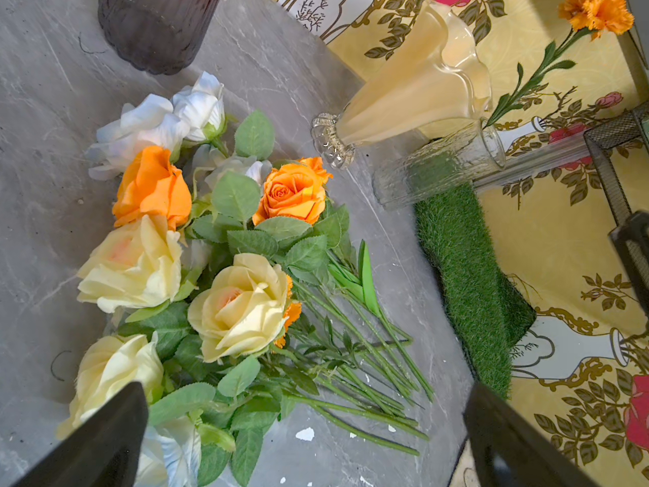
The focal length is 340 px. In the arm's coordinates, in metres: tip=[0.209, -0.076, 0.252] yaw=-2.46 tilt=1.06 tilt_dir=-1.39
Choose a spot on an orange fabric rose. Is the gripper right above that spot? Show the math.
Orange fabric rose: pixel (154, 192)
Spot straight below the gripper: (96, 379)
Error right in the image ≈ -0.002 m
Error up in the image ≈ 0.124 m
Image right, in the arm's axes = (cos(yaw), sin(yaw)) = (cos(-2.46), sin(-2.46)) = (-0.777, -0.630)
Image up, in the arm's axes = (-sin(yaw), cos(yaw)) = (0.630, -0.777)
Move = error right * image right + error up * image up = -0.002 * (-0.777, -0.630) + 0.124 * (0.630, -0.777) = (0.080, -0.095) m
Target = tip + move = (0.209, -0.076) + (0.080, -0.095) = (0.289, -0.171) m
Distance to move = sqrt(0.080^2 + (-0.095)^2) = 0.124 m
Lined up (within 0.02 m)? 0.124 >= 0.02, so no
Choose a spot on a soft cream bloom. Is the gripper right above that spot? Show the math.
Soft cream bloom: pixel (131, 270)
Spot straight below the gripper: (96, 379)
Error right in the image ≈ -0.010 m, after correcting for the viewing angle (in raw pixels, the point is right of the landing spot)
Error up in the image ≈ 0.064 m
Image right, in the arm's axes = (cos(yaw), sin(yaw)) = (cos(-2.46), sin(-2.46)) = (-0.777, -0.630)
Image up, in the arm's axes = (-sin(yaw), cos(yaw)) = (0.630, -0.777)
Move = error right * image right + error up * image up = -0.010 * (-0.777, -0.630) + 0.064 * (0.630, -0.777) = (0.048, -0.043) m
Target = tip + move = (0.209, -0.076) + (0.048, -0.043) = (0.257, -0.119) m
Distance to move = sqrt(0.048^2 + (-0.043)^2) = 0.064 m
Lined up (within 0.02 m)? 0.064 >= 0.02, so no
